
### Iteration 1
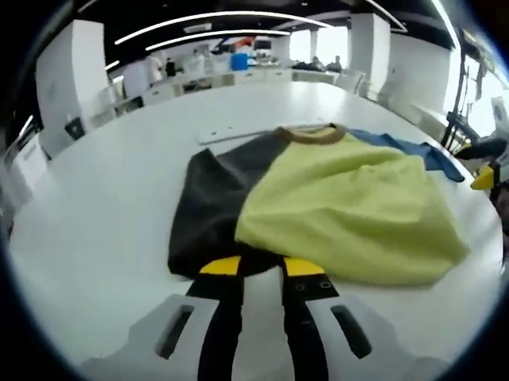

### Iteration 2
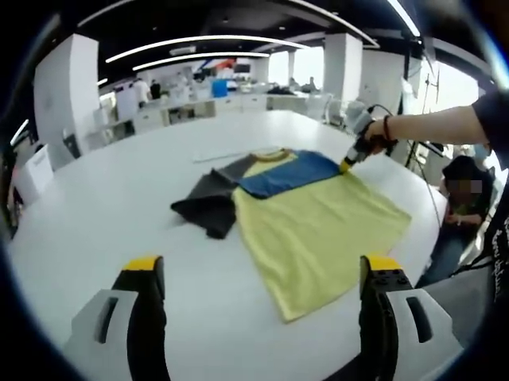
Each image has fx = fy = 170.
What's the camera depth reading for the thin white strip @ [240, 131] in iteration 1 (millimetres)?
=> 287 millimetres.
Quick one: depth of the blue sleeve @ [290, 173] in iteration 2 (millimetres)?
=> 423 millimetres from the camera.
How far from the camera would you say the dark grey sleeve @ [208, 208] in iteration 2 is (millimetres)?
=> 306 millimetres.
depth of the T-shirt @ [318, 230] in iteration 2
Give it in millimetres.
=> Depth: 279 millimetres.
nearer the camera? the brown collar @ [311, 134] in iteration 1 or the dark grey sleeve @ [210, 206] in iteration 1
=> The dark grey sleeve, by the look of it.
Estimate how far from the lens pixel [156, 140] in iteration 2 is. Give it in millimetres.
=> The camera is 681 millimetres from pixel [156, 140] in iteration 2.
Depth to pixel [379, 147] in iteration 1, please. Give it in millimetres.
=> It's about 229 millimetres away.
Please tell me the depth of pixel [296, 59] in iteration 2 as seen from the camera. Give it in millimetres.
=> Maybe 4798 millimetres.
